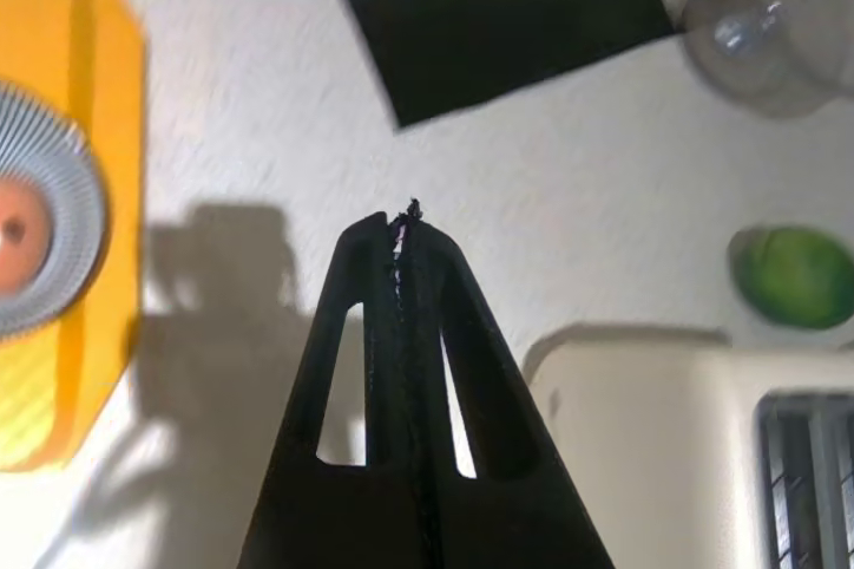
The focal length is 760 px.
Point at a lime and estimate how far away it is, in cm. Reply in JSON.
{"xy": [795, 274], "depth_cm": 47.8}
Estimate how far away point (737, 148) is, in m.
0.532
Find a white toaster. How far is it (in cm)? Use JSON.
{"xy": [742, 492], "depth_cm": 31.4}
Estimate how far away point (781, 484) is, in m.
0.325
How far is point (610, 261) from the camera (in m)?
0.480
